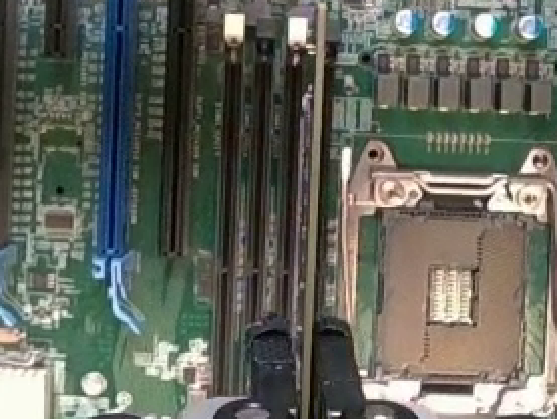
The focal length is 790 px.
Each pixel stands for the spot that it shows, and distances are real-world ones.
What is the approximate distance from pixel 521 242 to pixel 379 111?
66 mm

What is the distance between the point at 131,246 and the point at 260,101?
0.217 ft

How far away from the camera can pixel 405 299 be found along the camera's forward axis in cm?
27.6

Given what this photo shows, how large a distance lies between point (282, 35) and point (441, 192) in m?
0.075

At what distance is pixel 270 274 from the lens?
0.271 m

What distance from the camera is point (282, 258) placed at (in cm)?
27.0

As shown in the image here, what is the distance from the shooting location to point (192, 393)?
27.7cm

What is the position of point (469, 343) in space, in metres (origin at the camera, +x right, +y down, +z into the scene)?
(0.064, 0.045, 0.278)

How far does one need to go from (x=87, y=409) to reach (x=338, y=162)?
0.121 metres

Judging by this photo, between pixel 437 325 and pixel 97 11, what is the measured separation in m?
0.157

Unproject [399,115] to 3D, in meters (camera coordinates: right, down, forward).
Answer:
(0.041, -0.032, 0.270)

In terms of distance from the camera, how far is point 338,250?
27.3cm

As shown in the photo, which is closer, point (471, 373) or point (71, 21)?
point (71, 21)

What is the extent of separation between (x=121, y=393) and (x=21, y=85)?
4.36 inches

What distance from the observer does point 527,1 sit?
269mm

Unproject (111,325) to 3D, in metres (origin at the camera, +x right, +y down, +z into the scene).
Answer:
(-0.057, 0.039, 0.274)

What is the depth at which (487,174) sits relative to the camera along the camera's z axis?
27.4 centimetres

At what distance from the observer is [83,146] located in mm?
267

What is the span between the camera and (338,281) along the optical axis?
0.274m

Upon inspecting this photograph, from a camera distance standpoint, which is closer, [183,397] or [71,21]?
[71,21]
